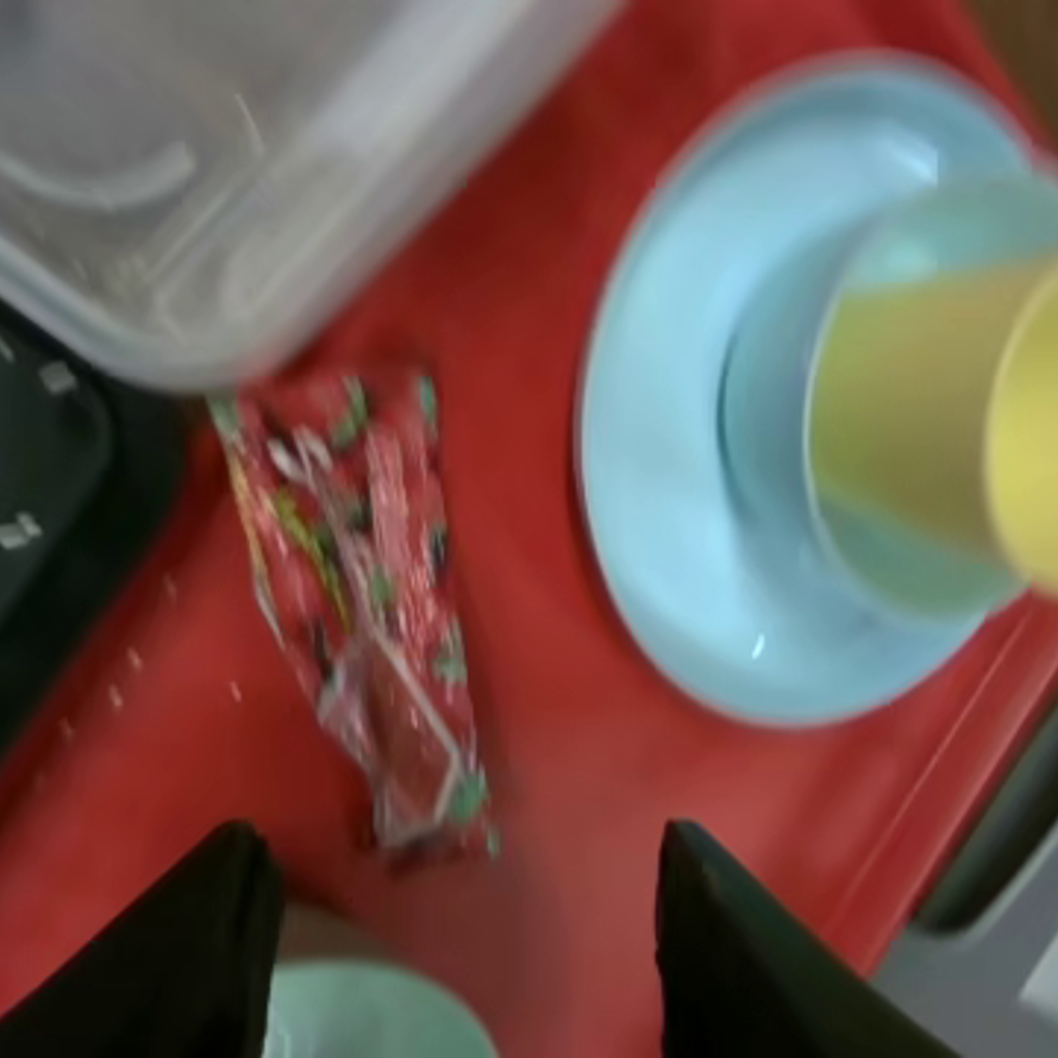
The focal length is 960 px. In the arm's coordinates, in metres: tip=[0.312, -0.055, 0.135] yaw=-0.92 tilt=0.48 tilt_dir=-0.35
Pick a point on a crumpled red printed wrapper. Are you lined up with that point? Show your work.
Crumpled red printed wrapper: at (365, 636)
Spot straight below the gripper: (218, 559)
Offset right in the picture ≈ 0.033 m
Offset up in the picture ≈ -0.020 m
Picture right, in the arm's axes = (cos(yaw), sin(yaw)) = (cos(-0.92), sin(-0.92)) = (0.606, -0.796)
Picture up, in the arm's axes = (-sin(yaw), cos(yaw)) = (0.796, 0.606)
Move = offset right × picture right + offset up × picture up = 0.033 × (0.606, -0.796) + (-0.020) × (0.796, 0.606) = (0.004, -0.038) m
Goal = tip + move = (0.312, -0.055) + (0.004, -0.038) = (0.316, -0.093) m
Length of the move = √(0.004² + (-0.038)²) = 0.038 m
Lined up (within 0.02 m)? 0.038 ≥ 0.02, so no
